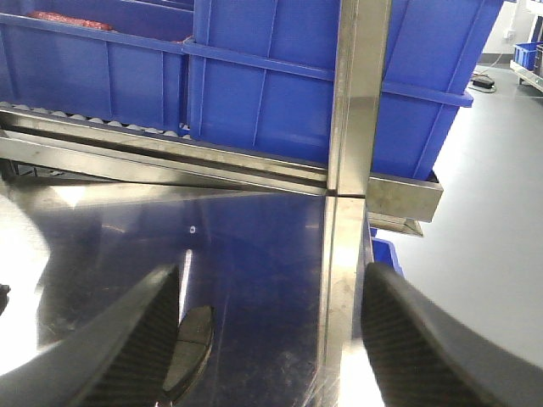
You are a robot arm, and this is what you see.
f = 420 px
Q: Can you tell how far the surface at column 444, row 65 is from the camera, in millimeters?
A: The camera is 662mm from the surface at column 444, row 65.
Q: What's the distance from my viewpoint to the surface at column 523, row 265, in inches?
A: Approximately 70.8in.
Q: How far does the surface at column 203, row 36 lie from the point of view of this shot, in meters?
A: That's 0.683m.
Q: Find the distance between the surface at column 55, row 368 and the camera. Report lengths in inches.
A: The surface at column 55, row 368 sits about 2.7in away.
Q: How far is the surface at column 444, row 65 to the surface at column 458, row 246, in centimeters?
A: Around 145.2cm, point to point.
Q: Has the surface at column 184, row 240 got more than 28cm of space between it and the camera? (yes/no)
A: Yes.
